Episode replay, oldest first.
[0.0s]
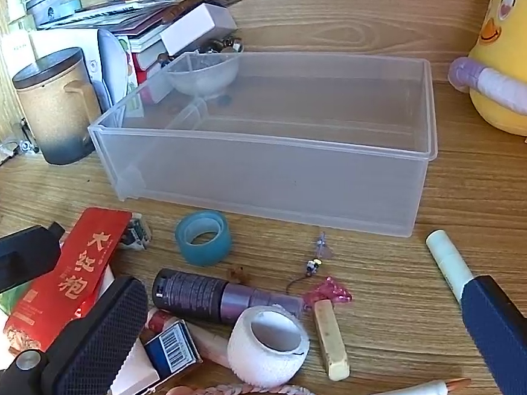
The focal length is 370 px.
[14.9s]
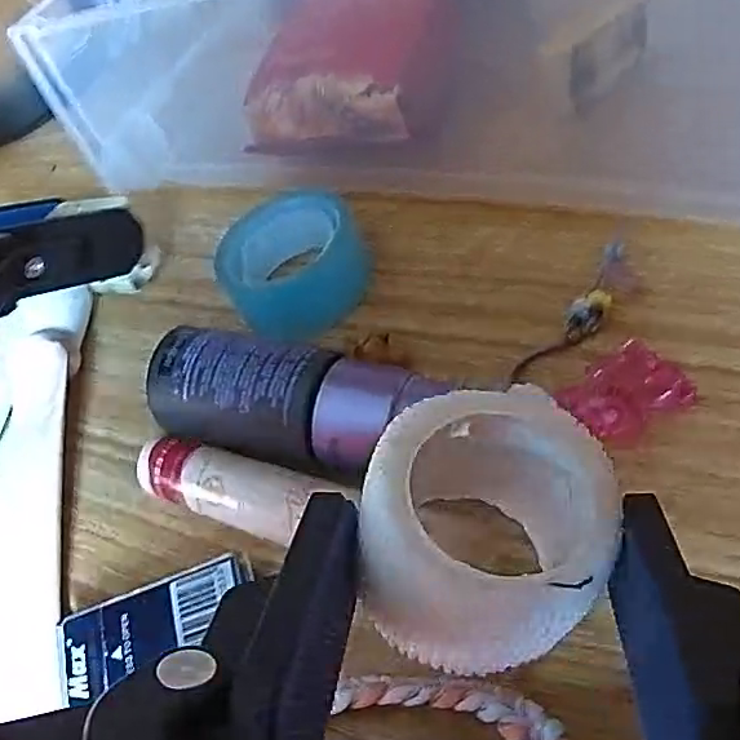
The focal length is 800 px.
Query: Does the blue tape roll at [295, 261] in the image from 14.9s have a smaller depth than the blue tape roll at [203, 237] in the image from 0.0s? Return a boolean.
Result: True
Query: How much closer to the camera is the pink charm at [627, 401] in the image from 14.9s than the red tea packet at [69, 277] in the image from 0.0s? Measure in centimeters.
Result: 4.9 cm
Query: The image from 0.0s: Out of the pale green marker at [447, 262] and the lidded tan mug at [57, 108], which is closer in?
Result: The pale green marker
